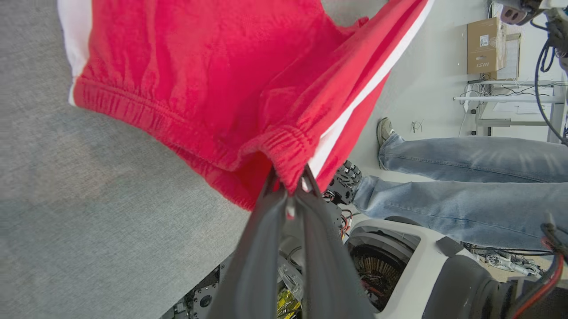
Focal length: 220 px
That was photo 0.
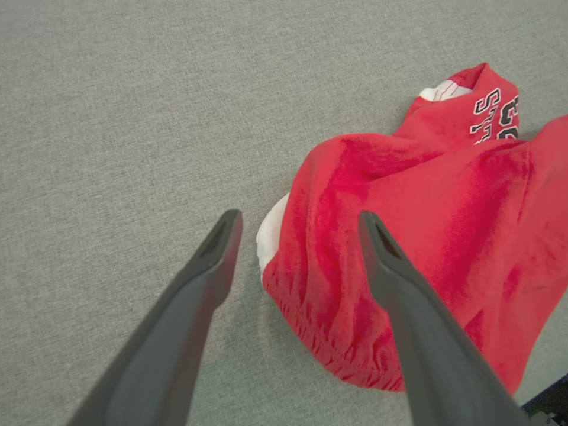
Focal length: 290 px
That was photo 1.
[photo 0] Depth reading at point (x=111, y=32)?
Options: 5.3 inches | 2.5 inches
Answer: 5.3 inches
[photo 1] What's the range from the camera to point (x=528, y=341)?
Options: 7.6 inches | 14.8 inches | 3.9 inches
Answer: 7.6 inches
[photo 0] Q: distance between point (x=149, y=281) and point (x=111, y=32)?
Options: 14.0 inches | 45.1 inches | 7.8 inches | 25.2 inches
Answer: 7.8 inches
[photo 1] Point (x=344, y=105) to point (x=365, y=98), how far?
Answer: 0.8 inches
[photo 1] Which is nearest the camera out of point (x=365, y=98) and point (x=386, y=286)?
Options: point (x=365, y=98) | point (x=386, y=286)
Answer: point (x=386, y=286)
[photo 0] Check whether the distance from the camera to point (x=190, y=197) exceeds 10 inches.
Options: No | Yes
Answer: No
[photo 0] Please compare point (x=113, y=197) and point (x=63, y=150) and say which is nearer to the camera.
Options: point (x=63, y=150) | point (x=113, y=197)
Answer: point (x=63, y=150)
